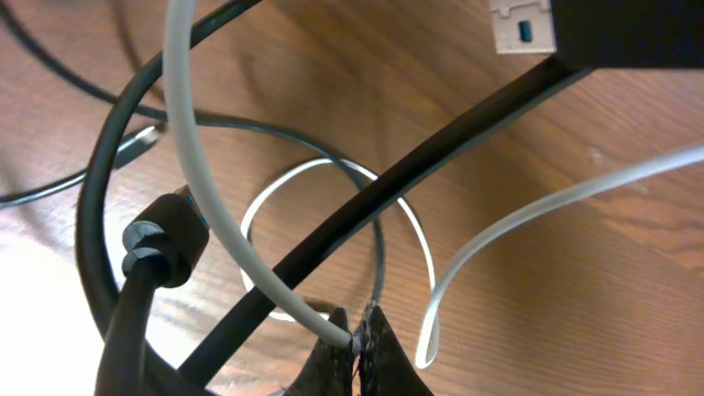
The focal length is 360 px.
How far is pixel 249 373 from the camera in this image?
207mm

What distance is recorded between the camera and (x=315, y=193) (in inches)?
8.14

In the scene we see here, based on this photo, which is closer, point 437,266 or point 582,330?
point 437,266

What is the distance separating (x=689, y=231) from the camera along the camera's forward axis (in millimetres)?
339

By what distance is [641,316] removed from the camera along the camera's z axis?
33.0 cm

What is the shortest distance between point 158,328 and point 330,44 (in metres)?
0.179

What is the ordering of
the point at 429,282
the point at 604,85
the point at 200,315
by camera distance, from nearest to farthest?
the point at 200,315 → the point at 429,282 → the point at 604,85

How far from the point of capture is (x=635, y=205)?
12.07 inches

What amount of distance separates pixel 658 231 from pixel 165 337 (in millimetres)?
406

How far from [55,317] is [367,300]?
16.4 centimetres

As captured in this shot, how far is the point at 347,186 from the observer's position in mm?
213

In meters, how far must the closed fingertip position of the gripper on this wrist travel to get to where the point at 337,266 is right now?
0.123

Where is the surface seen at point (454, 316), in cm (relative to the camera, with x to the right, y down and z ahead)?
(7.6, 8.5, 25.4)

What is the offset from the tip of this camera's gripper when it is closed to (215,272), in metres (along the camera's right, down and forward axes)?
(-0.072, 0.006, 0.098)

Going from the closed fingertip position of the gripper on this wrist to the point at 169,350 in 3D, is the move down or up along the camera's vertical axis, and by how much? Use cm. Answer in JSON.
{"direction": "down", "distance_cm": 4.8}

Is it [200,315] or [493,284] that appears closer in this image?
[200,315]

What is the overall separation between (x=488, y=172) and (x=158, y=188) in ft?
0.674

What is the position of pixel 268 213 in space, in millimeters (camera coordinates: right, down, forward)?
(-44, 10, 199)

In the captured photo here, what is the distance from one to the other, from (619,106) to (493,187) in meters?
0.138

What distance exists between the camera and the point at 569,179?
10.84 inches

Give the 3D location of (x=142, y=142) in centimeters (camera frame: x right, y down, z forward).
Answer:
(-10.0, -2.6, 17.3)

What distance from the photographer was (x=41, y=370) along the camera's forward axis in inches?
6.73

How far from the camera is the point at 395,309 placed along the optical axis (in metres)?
0.236

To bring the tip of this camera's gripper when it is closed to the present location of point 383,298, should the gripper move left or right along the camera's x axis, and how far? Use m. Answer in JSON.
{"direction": "right", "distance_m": 0.023}

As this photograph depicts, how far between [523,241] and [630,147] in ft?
0.432

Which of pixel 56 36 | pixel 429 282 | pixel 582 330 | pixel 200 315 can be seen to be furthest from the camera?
pixel 582 330

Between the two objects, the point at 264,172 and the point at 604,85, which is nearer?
the point at 264,172
